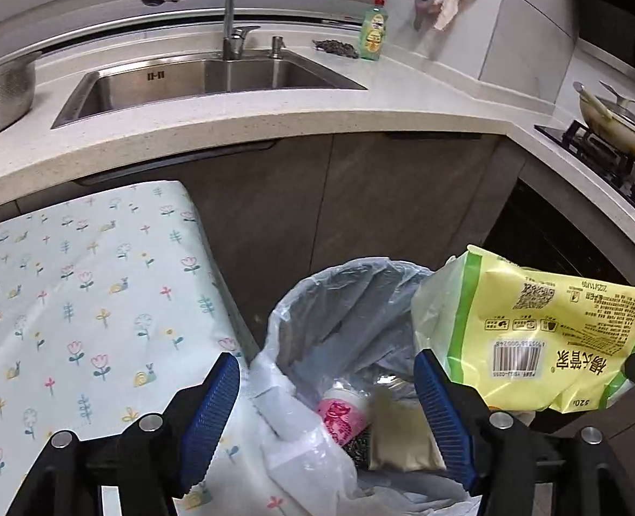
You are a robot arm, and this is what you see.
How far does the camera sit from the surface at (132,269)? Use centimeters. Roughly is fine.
29 centimeters
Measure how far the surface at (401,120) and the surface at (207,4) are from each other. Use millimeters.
697 millimeters
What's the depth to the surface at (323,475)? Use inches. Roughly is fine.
7 inches
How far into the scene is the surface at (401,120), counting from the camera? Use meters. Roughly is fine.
0.55 meters
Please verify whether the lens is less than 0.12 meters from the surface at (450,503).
Nope
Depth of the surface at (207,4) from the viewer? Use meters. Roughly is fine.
0.72 meters
